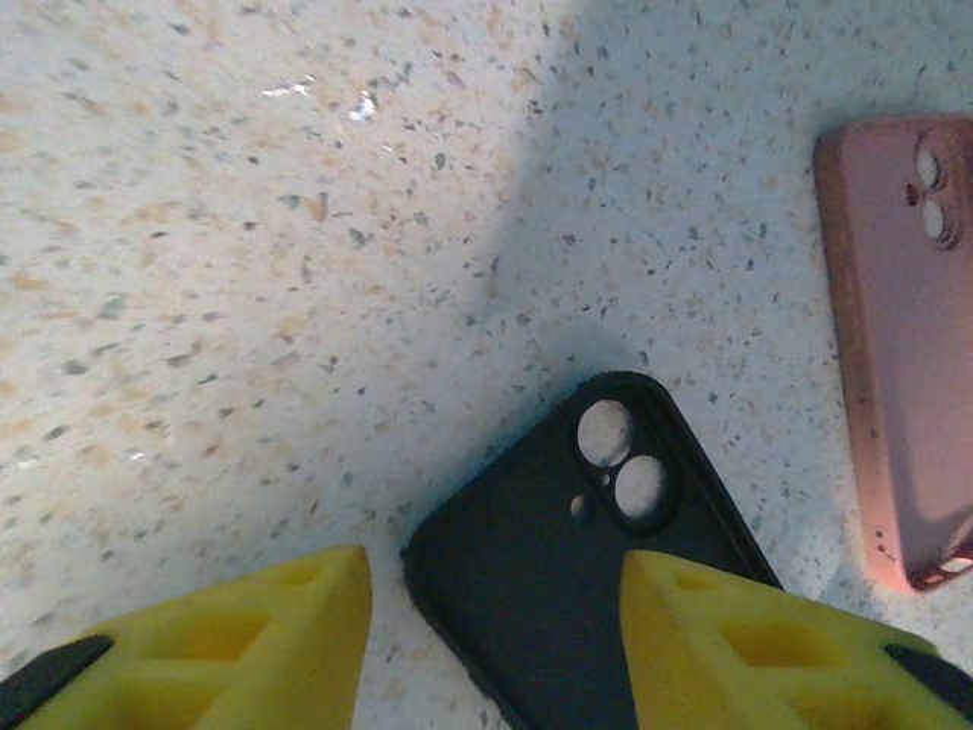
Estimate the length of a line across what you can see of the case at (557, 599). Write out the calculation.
Physical size: about 7.7 cm
Opposite edges: (470, 675), (712, 467)
Apparent size = sqrt((712 - 470)^2 + (675 - 467)^2) = 319 px
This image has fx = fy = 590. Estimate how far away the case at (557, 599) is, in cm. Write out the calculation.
Depth = focal length * physical size / apparent size = 590 * 7.7 / 319 = 14.2 cm
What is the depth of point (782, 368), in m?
0.17
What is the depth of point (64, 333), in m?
0.10
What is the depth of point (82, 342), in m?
0.10
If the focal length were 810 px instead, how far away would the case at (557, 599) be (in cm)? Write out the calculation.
Depth = focal length * physical size / apparent size = 810 * 7.7 / 319 = 19.6 cm
